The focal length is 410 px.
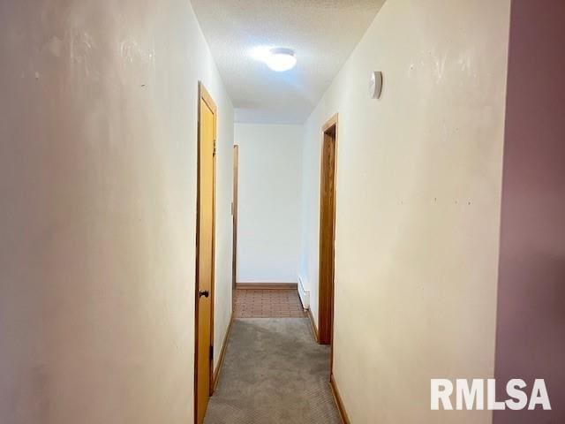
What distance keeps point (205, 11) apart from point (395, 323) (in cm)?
166

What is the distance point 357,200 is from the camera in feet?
7.83

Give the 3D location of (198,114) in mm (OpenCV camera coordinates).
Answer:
(-448, -519, 2205)

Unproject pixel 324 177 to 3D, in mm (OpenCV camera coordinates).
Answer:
(389, -316, 3852)

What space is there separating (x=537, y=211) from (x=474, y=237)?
16cm

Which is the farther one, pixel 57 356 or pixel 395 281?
pixel 395 281

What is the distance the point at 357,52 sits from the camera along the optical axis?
242 centimetres

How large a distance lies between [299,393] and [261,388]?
29 centimetres

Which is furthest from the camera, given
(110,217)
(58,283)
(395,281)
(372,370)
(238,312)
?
(238,312)

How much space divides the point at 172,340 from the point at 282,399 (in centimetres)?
156

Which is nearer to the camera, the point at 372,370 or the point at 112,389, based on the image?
the point at 112,389

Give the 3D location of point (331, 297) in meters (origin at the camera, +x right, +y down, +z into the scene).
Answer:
(0.46, 0.81, 3.92)

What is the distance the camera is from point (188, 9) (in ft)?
6.18

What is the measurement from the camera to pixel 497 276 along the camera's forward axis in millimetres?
943

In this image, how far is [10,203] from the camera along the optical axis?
0.63 metres

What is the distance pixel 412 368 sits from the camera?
1453 mm

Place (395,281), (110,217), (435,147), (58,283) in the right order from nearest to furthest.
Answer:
(58,283), (110,217), (435,147), (395,281)

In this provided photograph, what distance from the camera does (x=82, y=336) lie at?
0.87 meters

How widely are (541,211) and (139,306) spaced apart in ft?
3.62

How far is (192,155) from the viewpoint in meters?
2.09

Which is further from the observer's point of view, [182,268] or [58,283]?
[182,268]

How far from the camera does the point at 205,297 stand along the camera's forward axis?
2.59 meters

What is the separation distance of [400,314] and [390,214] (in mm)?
409
